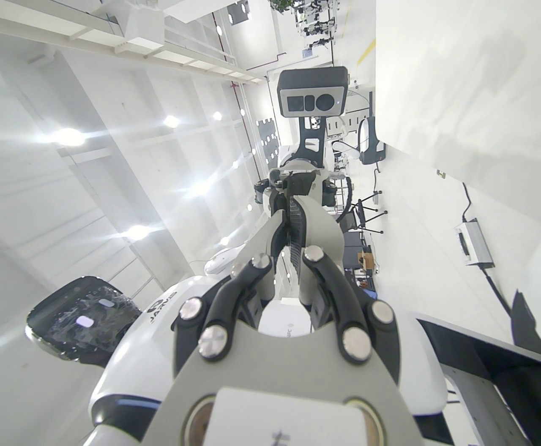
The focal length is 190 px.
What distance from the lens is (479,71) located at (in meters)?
0.185

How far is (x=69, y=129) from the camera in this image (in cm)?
360.0

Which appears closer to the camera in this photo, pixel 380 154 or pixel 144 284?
pixel 380 154

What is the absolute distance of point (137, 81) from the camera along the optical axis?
14.499 ft

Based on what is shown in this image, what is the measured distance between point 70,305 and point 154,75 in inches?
241.38

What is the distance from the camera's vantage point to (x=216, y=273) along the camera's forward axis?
603mm

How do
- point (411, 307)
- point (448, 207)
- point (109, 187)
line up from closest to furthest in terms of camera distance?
point (448, 207) → point (411, 307) → point (109, 187)

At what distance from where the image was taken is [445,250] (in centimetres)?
151.8

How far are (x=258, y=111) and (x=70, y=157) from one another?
17.911 ft

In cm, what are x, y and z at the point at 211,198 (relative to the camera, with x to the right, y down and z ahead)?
(-234.4, -31.2, 588.9)

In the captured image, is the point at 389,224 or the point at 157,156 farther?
the point at 157,156

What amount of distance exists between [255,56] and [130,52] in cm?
350.7

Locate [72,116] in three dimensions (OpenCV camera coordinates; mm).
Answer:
(-4147, -1784, 3626)

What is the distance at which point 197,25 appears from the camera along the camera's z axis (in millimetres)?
5241

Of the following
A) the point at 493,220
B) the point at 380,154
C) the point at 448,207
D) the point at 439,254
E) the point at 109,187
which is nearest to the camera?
the point at 493,220

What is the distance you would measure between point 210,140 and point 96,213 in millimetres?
3361

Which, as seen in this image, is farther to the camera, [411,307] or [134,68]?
[134,68]

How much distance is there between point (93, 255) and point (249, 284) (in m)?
5.542

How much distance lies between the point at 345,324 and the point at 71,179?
18.011 feet

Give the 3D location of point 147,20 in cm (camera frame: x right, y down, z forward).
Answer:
(-275.7, -372.4, 372.1)

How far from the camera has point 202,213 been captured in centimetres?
572.0

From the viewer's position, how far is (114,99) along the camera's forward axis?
4.063 metres

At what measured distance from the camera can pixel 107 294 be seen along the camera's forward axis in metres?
0.512
